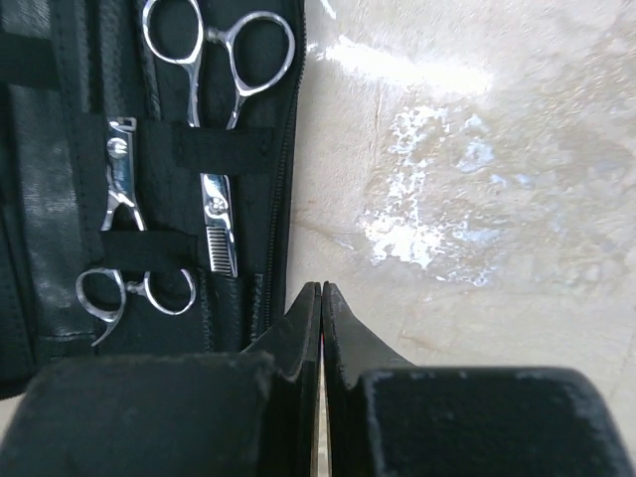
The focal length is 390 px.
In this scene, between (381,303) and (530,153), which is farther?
(381,303)

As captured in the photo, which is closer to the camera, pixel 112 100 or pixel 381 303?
pixel 112 100

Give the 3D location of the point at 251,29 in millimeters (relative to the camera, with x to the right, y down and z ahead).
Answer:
(-27, -79, 143)

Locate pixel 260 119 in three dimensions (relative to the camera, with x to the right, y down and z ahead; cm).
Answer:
(-2.6, -5.0, 15.5)

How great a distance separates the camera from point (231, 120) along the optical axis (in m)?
0.153

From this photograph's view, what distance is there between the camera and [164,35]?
0.143 metres

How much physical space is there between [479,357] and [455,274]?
0.180 ft

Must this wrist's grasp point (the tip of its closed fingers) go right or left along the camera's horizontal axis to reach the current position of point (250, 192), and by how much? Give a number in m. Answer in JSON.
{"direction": "left", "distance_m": 0.031}

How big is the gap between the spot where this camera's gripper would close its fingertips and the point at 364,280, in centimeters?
5.0

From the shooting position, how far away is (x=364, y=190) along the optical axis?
17.9 cm

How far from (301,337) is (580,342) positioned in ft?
0.638

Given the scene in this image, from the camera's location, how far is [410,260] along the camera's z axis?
0.192 meters

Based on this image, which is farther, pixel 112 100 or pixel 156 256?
pixel 156 256

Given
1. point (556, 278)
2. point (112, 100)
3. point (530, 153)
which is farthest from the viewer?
point (556, 278)

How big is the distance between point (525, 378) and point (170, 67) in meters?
0.158

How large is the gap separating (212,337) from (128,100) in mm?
111

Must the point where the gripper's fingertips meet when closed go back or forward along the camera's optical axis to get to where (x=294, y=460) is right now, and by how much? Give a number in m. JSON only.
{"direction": "back", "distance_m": 0.088}

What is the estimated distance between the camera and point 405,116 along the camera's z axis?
0.168m

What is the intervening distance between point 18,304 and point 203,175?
109 mm

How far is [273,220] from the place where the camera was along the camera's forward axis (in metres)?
0.168

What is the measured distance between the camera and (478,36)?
15.7 centimetres

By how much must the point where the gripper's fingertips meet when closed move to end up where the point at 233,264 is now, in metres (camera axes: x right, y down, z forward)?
(-0.040, -0.009, 0.025)

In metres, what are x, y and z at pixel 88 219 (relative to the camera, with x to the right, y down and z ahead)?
(-0.105, -0.011, 0.171)

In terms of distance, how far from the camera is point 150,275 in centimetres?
17.9

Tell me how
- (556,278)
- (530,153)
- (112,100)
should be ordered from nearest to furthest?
(112,100)
(530,153)
(556,278)

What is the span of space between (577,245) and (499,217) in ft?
0.150

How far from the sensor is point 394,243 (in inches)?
7.44
